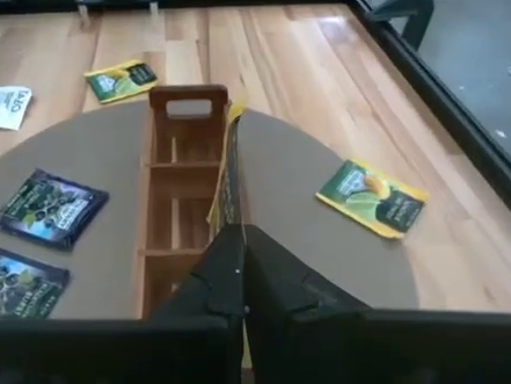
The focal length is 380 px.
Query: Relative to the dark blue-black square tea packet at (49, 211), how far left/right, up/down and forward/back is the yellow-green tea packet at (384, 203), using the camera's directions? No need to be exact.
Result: 281 mm right, 6 mm up and 11 mm forward
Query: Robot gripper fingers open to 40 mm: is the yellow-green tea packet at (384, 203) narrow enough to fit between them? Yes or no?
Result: no
